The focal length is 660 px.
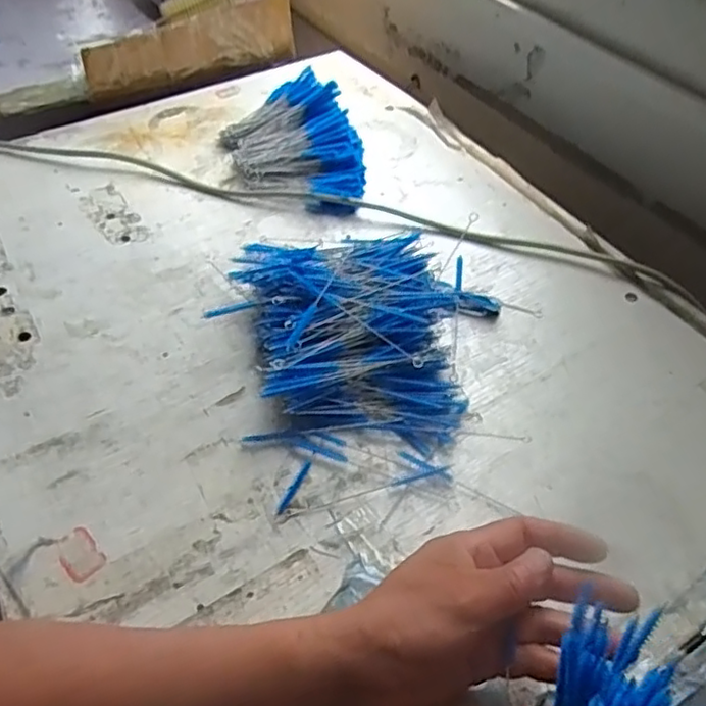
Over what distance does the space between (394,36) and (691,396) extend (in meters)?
0.74

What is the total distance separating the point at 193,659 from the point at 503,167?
61.0 cm

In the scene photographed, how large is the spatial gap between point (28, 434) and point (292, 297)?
0.742ft

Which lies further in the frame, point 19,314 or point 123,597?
point 19,314

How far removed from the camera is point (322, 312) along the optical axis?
51.8 centimetres

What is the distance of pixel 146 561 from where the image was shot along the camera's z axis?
43.6cm

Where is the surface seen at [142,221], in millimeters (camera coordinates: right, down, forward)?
(-215, -133, 670)

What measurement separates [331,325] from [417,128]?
0.40 m

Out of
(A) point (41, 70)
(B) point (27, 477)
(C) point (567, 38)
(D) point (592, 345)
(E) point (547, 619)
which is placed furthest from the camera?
(A) point (41, 70)

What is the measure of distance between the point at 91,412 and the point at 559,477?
1.187 feet

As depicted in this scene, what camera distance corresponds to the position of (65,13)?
0.96 meters

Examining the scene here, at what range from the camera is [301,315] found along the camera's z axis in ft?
1.70

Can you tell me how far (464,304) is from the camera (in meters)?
0.59

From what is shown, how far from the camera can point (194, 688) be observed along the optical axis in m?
0.33

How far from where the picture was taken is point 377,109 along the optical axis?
2.767ft

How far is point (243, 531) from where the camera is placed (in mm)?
452

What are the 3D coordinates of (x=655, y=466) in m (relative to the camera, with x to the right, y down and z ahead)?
(0.229, 0.086, 0.498)

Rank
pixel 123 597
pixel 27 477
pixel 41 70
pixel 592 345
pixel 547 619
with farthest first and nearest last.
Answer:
pixel 41 70 → pixel 592 345 → pixel 27 477 → pixel 123 597 → pixel 547 619

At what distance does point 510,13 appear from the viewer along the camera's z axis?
78.0 cm

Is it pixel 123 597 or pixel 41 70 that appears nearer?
pixel 123 597

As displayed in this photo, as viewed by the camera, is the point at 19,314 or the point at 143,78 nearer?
the point at 19,314

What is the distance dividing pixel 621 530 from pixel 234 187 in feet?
1.65

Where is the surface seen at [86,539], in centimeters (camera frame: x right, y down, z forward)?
(-18.2, 12.7, 44.8)
